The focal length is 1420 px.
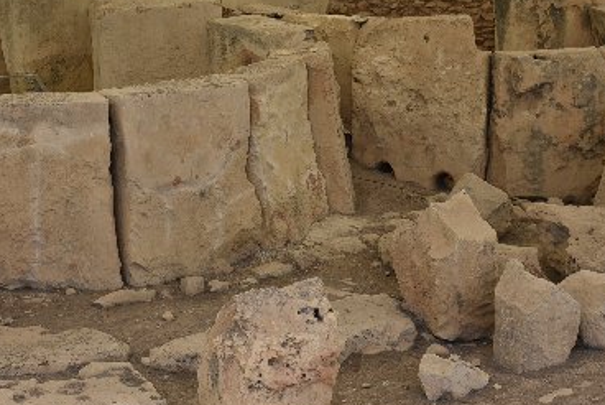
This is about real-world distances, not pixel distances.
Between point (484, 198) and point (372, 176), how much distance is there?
1.27 meters

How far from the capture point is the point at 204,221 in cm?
696

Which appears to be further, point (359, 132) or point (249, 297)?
point (359, 132)

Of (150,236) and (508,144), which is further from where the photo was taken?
(508,144)

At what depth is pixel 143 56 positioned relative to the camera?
879cm

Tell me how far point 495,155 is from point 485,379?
2701 mm

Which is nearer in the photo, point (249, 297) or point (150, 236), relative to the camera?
point (249, 297)

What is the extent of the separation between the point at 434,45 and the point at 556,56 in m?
0.70

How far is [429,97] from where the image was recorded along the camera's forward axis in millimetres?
8285

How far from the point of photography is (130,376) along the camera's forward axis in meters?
5.78

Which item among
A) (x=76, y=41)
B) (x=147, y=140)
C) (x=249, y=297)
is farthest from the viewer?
(x=76, y=41)

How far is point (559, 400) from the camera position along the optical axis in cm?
562

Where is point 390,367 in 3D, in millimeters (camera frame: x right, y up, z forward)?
(374, -701, 6082)

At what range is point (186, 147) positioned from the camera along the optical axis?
6822 mm

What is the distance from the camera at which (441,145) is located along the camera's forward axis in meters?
8.30

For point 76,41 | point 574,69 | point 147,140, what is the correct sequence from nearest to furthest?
point 147,140 → point 574,69 → point 76,41

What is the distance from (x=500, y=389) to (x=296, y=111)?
2251mm

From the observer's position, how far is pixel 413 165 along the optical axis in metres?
8.41

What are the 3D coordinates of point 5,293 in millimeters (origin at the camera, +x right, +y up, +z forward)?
(-1412, -434, 6775)

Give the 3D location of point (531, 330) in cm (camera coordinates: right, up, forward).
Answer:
(94, -52, 585)

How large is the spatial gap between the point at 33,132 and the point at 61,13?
143 inches

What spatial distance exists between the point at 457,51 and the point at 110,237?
2507 millimetres

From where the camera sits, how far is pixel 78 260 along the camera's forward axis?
6.78 m
